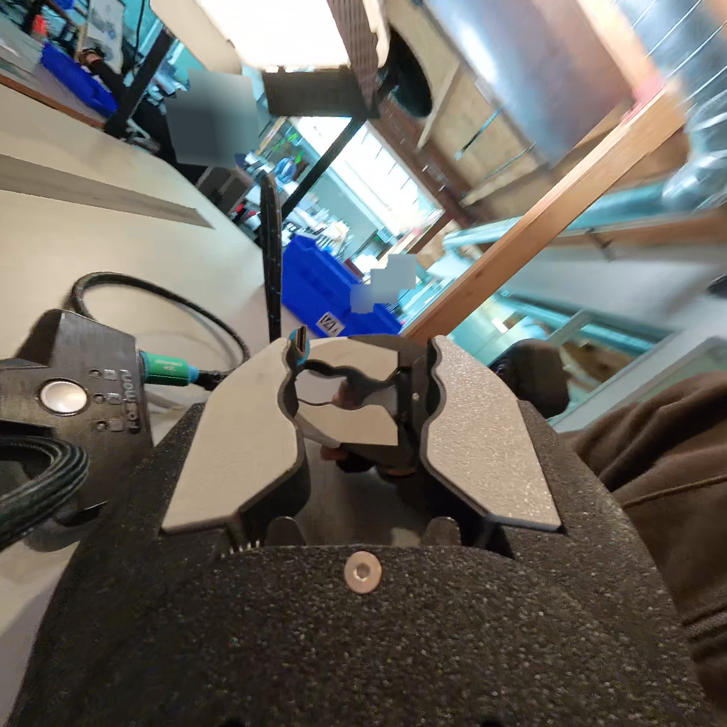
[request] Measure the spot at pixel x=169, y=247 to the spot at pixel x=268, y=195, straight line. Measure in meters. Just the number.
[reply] 0.309
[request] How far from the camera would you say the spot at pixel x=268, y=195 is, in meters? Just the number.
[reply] 0.127
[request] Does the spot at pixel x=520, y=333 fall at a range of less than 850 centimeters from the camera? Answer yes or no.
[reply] yes
